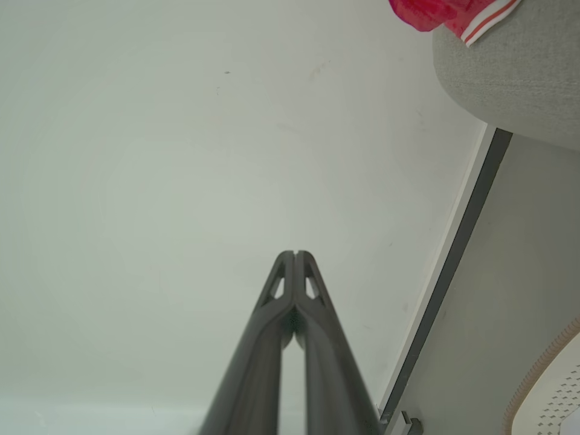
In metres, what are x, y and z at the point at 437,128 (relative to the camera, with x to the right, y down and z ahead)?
(0.302, -0.183, 0.606)

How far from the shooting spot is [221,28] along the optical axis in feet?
1.735

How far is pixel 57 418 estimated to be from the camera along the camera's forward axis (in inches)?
38.58

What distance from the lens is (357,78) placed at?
566 millimetres

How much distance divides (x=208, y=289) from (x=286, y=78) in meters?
0.527

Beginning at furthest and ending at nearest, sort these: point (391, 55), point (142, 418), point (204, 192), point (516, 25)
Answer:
1. point (142, 418)
2. point (204, 192)
3. point (391, 55)
4. point (516, 25)

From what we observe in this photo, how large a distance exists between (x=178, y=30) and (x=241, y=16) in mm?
111

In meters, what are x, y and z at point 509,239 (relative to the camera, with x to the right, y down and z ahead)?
(0.465, 0.046, 0.598)

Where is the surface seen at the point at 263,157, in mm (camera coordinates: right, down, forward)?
(-56, -122, 624)

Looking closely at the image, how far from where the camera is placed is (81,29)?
1.713 feet

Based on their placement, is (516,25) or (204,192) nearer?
(516,25)

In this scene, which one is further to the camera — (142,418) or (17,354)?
(142,418)

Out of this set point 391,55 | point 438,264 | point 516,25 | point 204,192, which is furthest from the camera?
point 438,264

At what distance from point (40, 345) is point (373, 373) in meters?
1.017

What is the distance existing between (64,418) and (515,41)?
1505 mm

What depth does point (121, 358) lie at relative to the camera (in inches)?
33.64

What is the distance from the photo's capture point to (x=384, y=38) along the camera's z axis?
54.0cm

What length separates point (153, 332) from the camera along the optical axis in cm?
81.6

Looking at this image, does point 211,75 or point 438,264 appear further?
point 438,264

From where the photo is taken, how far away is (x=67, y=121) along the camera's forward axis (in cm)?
58.1

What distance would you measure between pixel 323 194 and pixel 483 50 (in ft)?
1.413

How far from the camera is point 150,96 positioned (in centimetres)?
57.0

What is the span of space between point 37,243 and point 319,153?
684 millimetres
